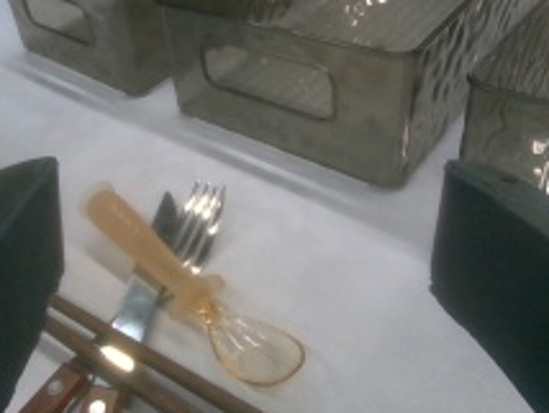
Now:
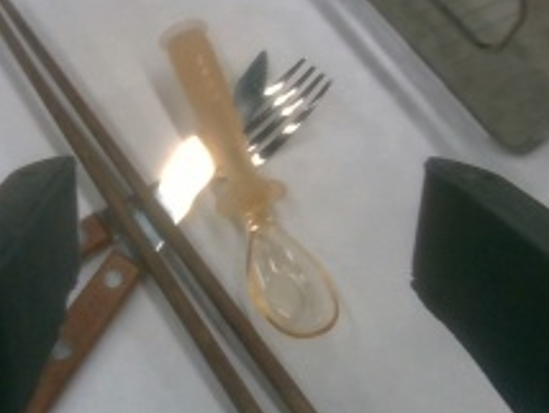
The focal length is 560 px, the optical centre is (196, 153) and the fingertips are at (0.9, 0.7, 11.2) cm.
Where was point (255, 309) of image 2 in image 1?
[233, 381]
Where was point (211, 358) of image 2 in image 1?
out of view
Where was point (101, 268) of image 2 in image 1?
[83, 404]
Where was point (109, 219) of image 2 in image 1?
[79, 363]
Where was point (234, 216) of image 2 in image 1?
[188, 319]
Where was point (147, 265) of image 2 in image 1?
[126, 386]
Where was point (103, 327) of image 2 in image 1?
out of view
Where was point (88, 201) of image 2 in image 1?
[55, 360]
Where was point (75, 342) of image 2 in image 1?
out of view
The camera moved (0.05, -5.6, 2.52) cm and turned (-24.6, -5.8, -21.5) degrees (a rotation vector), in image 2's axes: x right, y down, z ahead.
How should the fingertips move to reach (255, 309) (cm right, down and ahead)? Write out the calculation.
Match in image 1: (233, 381)
Lens distortion: small
Without the rotation = (233, 381) rotated by (24.6, 5.8, 21.5) degrees = (248, 143)
Parallax in y = 143 - 309 = -166 px
Pixels from centre = 143 - 153 = -10 px
Depth = (focal length × move down - pixels from centre × move ahead) / parallax = (560 × (-5.6) - (-10) × 2.52) / (-166) = (-3136 - (-25.2)) / (-166) = -3110.8 / (-166) = 18.7 cm
Right of the camera = (x - centre x) × depth / focal length = (255 - 196) × 18.7 / 560 = 2.0 cm
Down from the camera = (y - centre y) × depth / focal length = (309 - 153) × 18.7 / 560 = 5.2 cm
Offset = (right, down, depth) - fingertips = (2.0, 5.2, 18.7) - (0.9, 0.7, 11.2) = (1.1, 4.5, 7.5) cm
Between the fingers? no
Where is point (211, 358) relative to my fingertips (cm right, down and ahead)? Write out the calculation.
Match in image 1: out of view, so can't triangulate
Depth by eye ≈ 18.4 cm
Right of the camera = (x - centre x) × depth / focal length = (211 - 196) × 18.4 / 560 = 0.5 cm
Down from the camera = (y - centre y) × depth / focal length = (358 - 153) × 18.4 / 560 = 6.7 cm
Offset = (right, down, depth) - fingertips = (0.5, 6.7, 18.4) - (0.9, 0.7, 11.2) = (-0.4, 6.0, 7.2) cm
Between the fingers? no
